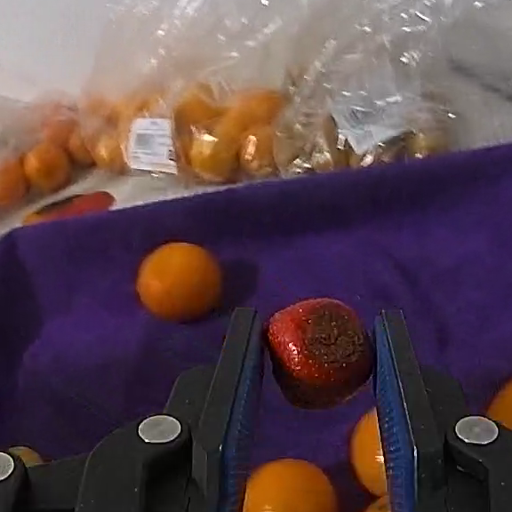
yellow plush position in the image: not visible
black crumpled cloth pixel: can't see any black crumpled cloth
